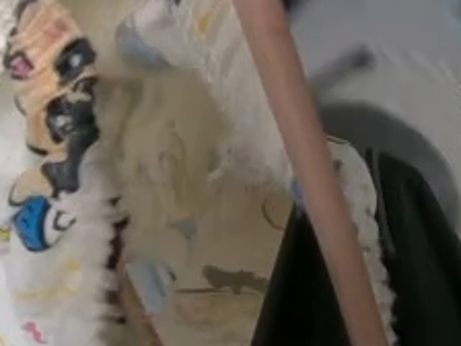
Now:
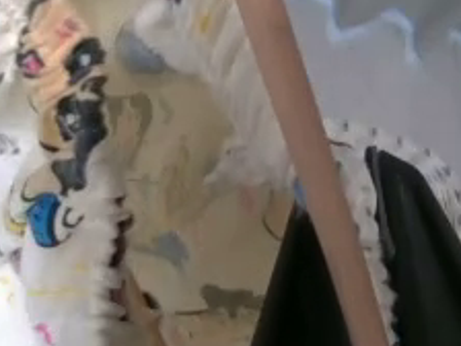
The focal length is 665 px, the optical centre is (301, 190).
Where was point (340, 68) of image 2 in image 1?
[445, 56]
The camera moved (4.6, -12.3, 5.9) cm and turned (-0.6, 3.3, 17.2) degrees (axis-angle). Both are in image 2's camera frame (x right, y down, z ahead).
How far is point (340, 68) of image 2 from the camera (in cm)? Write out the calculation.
Same point in image 1: (445, 56)
Lens distortion: small
Without the rotation = (445, 56) rotated by (0.6, -3.3, -17.2) degrees = (360, 19)
Parallax in y = 19 - 68 = -49 px
Pixels from centre = 19 - 190 = -171 px
Depth = (focal length * move down - pixels from centre * move ahead) / parallax = (665 * (-12.3) - (-171) * 5.9) / (-49) = (-8179.5 - (-1008.9)) / (-49) = -7170.6 / (-49) = 146.3 cm
